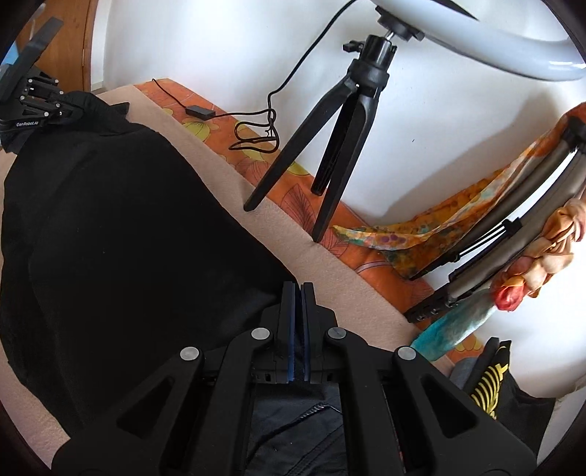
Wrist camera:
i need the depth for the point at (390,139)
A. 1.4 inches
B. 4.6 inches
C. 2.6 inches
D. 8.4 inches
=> D
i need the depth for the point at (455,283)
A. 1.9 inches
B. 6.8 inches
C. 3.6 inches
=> B
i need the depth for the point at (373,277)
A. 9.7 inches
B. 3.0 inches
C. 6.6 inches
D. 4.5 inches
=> A
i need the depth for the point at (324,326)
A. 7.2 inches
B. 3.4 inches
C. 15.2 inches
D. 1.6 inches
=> B
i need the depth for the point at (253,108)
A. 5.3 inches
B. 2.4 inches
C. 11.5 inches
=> C
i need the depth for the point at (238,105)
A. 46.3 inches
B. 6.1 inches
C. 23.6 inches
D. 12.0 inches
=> D
